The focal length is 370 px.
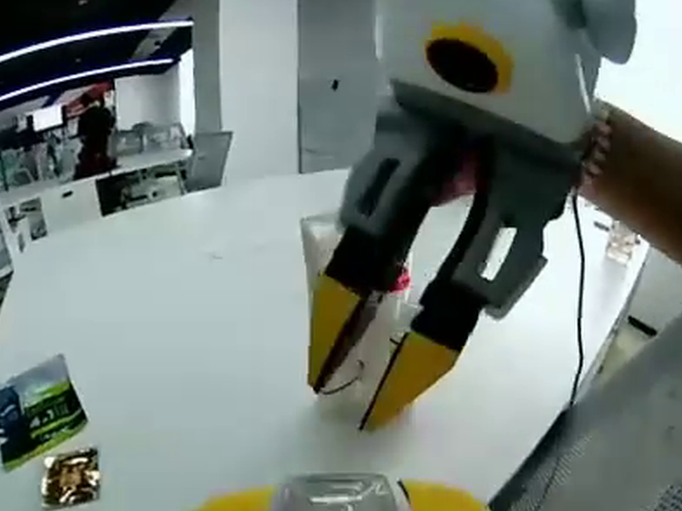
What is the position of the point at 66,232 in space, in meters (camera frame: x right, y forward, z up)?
(-0.798, 0.864, 0.107)

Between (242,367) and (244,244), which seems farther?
(244,244)

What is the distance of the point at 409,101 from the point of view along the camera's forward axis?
13.9 cm

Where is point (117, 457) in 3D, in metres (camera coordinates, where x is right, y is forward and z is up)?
(-0.202, 0.246, -0.173)

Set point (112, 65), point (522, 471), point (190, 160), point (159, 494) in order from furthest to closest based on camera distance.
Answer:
point (112, 65), point (190, 160), point (522, 471), point (159, 494)

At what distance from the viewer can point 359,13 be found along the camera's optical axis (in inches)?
119.83

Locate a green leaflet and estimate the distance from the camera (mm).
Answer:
[40, 412], 272 mm

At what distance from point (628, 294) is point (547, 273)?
0.20 m

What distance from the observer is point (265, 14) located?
8.538ft

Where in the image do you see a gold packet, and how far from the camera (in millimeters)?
[70,477], 215 millimeters

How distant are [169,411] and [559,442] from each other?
388 millimetres

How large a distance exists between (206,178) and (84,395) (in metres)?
2.07

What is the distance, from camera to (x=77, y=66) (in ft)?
13.30

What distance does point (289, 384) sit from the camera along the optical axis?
35.5 cm

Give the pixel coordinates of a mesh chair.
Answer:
[668,510]

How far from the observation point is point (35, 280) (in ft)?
1.89

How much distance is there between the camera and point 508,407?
0.33 meters

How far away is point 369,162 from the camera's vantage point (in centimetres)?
15.2

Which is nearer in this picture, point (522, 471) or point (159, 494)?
point (159, 494)

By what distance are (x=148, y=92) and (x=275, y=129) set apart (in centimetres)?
344.2

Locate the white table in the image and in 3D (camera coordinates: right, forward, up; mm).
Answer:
[164,336], at (-225, 420, -97)
